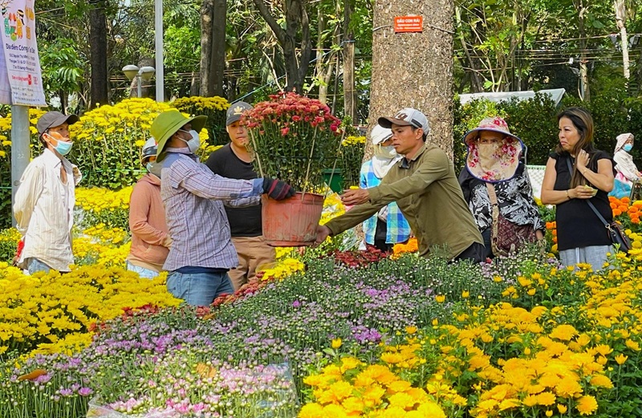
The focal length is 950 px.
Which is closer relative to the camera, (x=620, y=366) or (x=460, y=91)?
(x=620, y=366)

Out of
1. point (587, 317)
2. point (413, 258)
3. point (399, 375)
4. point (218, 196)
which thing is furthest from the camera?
point (413, 258)

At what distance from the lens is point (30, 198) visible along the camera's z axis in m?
7.18

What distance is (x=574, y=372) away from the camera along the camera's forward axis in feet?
10.7

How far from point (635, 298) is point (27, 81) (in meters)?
6.93

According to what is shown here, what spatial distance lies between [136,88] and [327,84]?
6.66m

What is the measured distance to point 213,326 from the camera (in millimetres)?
4430

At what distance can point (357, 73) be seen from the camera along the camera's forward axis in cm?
4159

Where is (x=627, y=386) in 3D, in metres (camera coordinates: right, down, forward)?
(1.11, 0.64, 3.43)

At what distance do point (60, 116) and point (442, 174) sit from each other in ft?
10.5

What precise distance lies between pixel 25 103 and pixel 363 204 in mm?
4870

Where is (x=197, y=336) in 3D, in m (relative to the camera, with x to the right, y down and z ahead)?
(-0.55, 0.57, 4.21)

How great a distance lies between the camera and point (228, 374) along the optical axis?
3504 mm

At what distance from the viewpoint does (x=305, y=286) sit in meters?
5.46

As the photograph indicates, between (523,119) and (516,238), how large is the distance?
593 inches

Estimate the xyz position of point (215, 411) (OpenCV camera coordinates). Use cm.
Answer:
(-37, 71, 331)

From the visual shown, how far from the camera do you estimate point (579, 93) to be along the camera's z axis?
4744cm

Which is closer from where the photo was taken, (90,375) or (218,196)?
(90,375)

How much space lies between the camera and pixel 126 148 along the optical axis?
12.2 metres

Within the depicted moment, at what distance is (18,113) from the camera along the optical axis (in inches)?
383

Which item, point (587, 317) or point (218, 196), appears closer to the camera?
point (587, 317)

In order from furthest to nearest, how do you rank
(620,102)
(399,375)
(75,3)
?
(620,102), (75,3), (399,375)

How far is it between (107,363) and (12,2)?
6.63 metres
